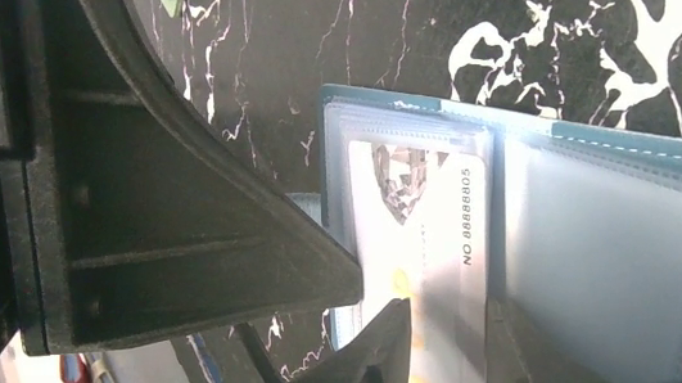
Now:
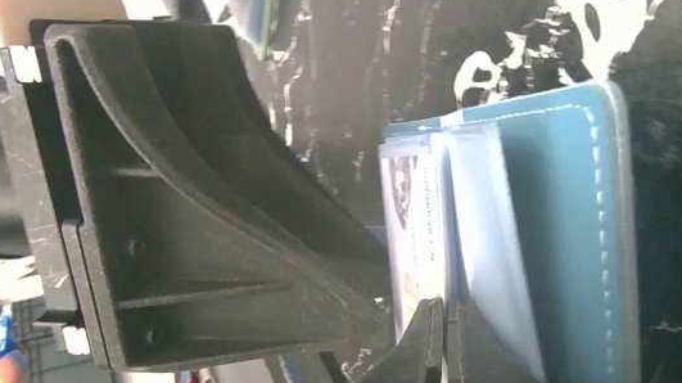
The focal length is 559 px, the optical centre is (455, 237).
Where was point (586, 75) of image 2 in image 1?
[638, 59]
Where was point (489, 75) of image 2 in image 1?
[499, 51]
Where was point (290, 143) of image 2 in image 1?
[212, 116]
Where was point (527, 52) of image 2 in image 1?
[553, 26]
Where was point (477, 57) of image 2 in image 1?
[480, 28]
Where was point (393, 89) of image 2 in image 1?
[359, 60]
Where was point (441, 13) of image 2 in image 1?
out of view
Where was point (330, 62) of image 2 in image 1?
[270, 23]
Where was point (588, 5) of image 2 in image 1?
out of view
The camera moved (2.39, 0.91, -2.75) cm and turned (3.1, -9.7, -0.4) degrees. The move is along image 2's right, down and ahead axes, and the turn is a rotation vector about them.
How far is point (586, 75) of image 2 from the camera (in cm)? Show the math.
Same point in image 1: (638, 59)
Lens distortion: small
With the camera's turn undone = (638, 59) rotated by (-3.1, 9.7, 0.4) degrees = (747, 82)
Shift in x = 747 − 586 = 161 px
Pixels from centre = 747 − 455 = 292 px
Depth = (focal length × move right − pixels from centre × move ahead) / shift = (559 × 2.39 − 292 × (-2.75)) / 161 = (1336.01 − (-803)) / 161 = 2139.01 / 161 = 13.3 cm
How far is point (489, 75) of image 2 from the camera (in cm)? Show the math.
Same point in image 1: (499, 51)
Lens distortion: small
With the camera's turn undone = (499, 51) rotated by (-3.1, 9.7, 0.4) degrees = (596, 80)
Shift in x = 596 − 489 = 107 px
Pixels from centre = 596 − 455 = 141 px
Depth = (focal length × move right − pixels from centre × move ahead) / shift = (559 × 2.39 − 141 × (-2.75)) / 107 = (1336.01 − (-387.75)) / 107 = 1723.76 / 107 = 16.1 cm
